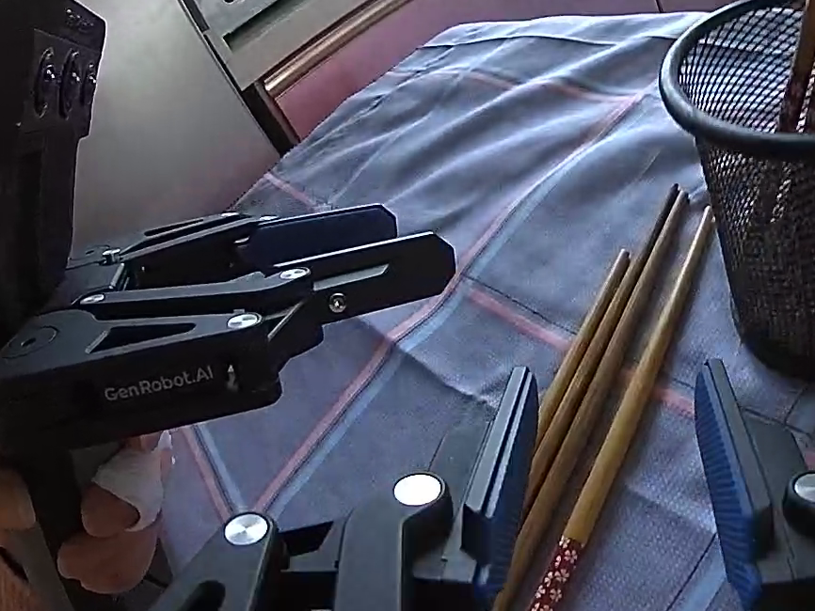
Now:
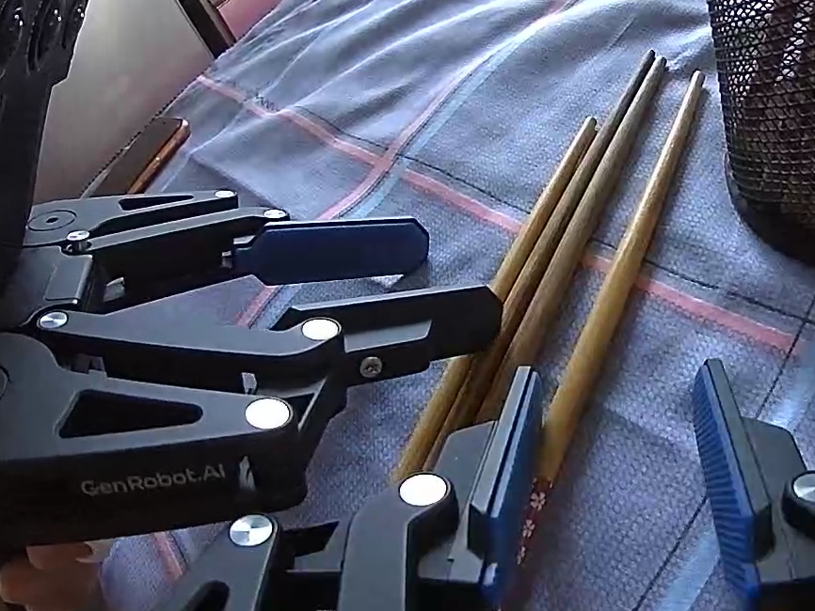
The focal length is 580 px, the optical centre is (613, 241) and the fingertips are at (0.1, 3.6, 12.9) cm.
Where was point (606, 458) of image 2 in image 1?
[630, 527]
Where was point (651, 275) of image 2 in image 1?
[668, 386]
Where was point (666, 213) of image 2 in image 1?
[680, 334]
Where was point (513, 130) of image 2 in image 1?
[559, 257]
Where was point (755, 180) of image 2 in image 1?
[750, 311]
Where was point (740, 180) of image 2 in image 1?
[739, 309]
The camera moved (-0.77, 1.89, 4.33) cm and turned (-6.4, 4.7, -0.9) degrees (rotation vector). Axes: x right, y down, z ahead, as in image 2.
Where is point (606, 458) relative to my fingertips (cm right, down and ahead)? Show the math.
In image 1: (630, 527)
Lens distortion: too large to triangulate
Estimated depth ≈ 12.4 cm
Right of the camera ≈ -0.2 cm
Down from the camera ≈ 4.9 cm
From the fingertips = (right, down, depth) − fingertips = (-0.2, 4.9, 12.4) − (0.1, 3.6, 12.9) = (-0.3, 1.3, -0.5) cm
Between the fingers? maybe
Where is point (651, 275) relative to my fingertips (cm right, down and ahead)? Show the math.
In image 1: (668, 386)
Lens distortion: too large to triangulate
Estimated depth ≈ 15.3 cm
Right of the camera = (x − centre x) × depth / focal length = (651 − 613) × 15.3 / 580 = 1.0 cm
Down from the camera = (y − centre y) × depth / focal length = (275 − 241) × 15.3 / 580 = 0.9 cm
From the fingertips = (right, down, depth) − fingertips = (1.0, 0.9, 15.3) − (0.1, 3.6, 12.9) = (0.9, -2.7, 2.4) cm
Between the fingers? no
